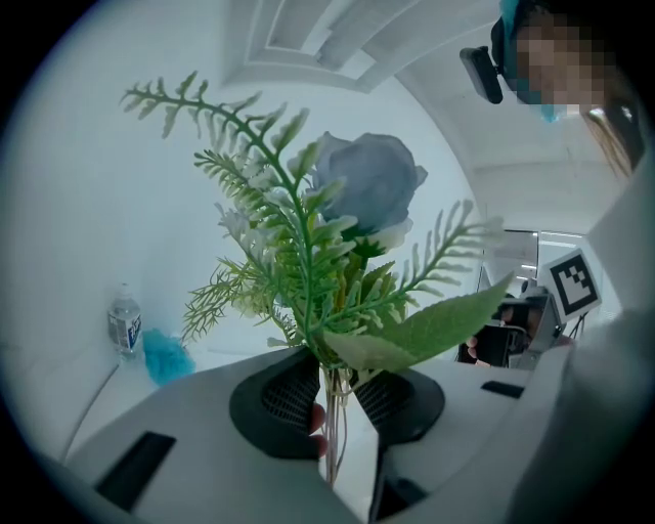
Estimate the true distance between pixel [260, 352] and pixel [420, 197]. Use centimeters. 107.1
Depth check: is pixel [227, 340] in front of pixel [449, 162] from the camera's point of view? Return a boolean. True
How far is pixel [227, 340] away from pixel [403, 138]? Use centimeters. 122.2
